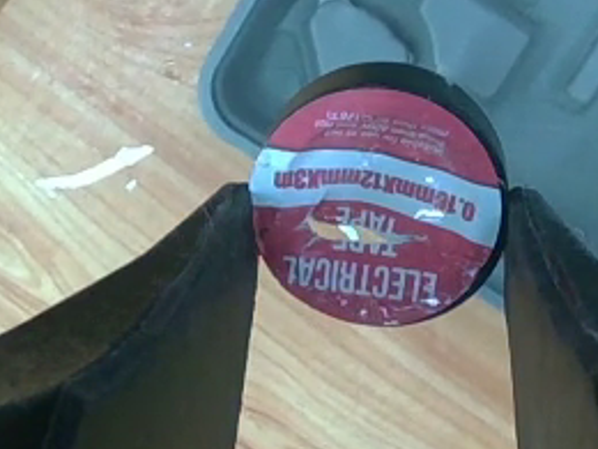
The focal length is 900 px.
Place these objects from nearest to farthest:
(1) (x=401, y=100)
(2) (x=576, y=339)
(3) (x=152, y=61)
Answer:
(2) (x=576, y=339) < (1) (x=401, y=100) < (3) (x=152, y=61)

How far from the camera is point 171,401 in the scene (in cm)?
10.0

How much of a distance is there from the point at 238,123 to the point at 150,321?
129 mm

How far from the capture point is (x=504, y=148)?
0.743ft

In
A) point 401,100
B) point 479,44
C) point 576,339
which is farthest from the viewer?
point 479,44

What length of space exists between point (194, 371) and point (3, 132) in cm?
16.7

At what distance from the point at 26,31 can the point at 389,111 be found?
14.5cm

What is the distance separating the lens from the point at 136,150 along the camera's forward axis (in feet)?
0.822

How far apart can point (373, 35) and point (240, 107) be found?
3.7 centimetres

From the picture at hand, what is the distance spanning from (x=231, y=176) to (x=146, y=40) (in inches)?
1.69

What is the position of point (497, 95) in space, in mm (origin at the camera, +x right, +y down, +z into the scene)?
(51, -33, 223)

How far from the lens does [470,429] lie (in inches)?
10.06

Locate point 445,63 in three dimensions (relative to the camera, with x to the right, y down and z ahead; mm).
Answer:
(36, -39, 214)

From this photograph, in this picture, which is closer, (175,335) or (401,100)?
(175,335)

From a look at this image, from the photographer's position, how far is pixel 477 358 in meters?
0.250

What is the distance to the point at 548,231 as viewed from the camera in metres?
0.121

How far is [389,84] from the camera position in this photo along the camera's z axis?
5.46 inches

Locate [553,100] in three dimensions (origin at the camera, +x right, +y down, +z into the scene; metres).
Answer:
(0.065, -0.031, 0.221)

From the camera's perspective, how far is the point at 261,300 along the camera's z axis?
0.840ft

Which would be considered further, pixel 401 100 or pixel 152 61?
pixel 152 61

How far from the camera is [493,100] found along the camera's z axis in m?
0.223

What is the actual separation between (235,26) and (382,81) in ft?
0.274

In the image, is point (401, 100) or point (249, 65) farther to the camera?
point (249, 65)
